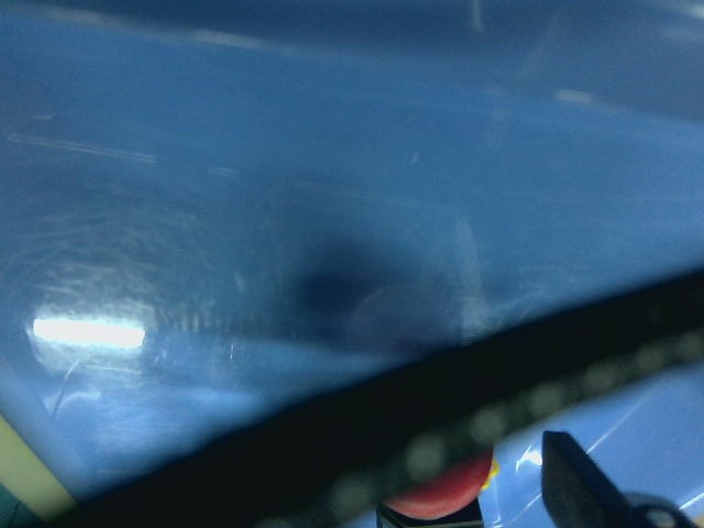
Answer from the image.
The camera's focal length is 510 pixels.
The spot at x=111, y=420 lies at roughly 0.152 m from the camera.
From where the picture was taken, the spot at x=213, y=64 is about 0.089 m away.
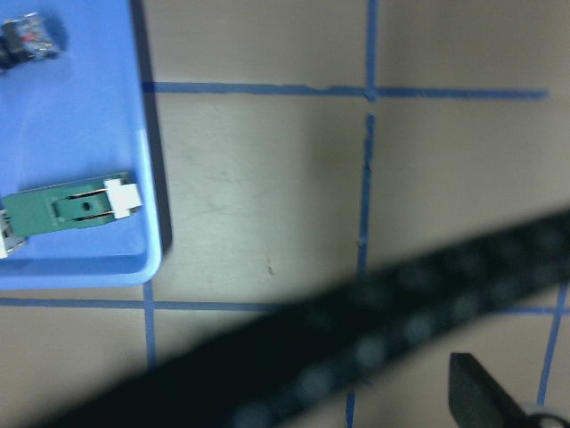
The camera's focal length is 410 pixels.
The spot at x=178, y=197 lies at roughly 0.436 m from the camera.
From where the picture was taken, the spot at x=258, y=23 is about 0.402 m away.
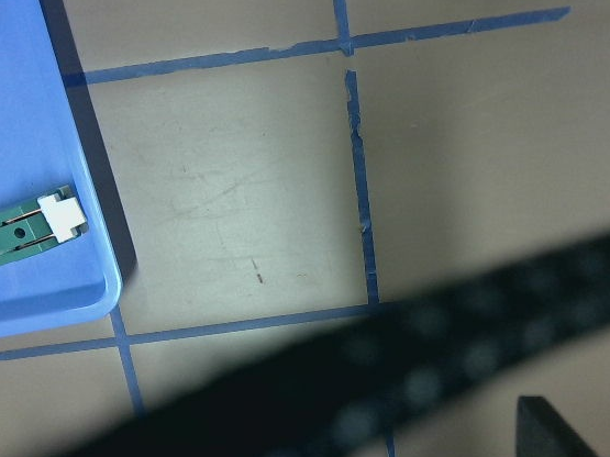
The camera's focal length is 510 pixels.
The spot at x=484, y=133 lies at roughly 0.433 m from the camera.
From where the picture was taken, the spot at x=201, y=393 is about 0.503 m away.
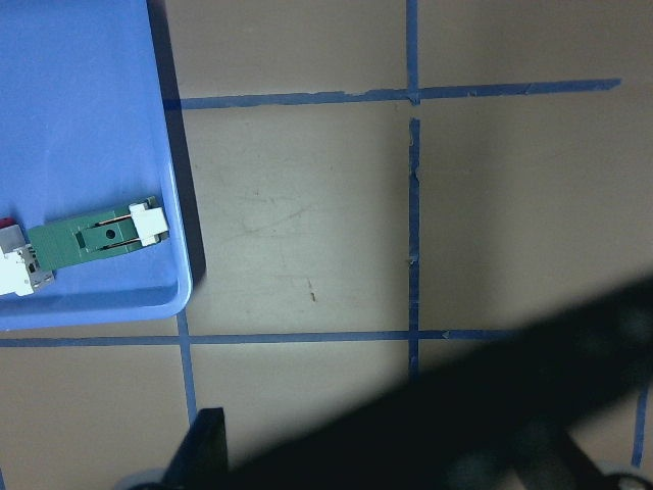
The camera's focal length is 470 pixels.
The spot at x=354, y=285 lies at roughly 0.477 m from the camera.
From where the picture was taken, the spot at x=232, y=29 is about 0.422 m away.
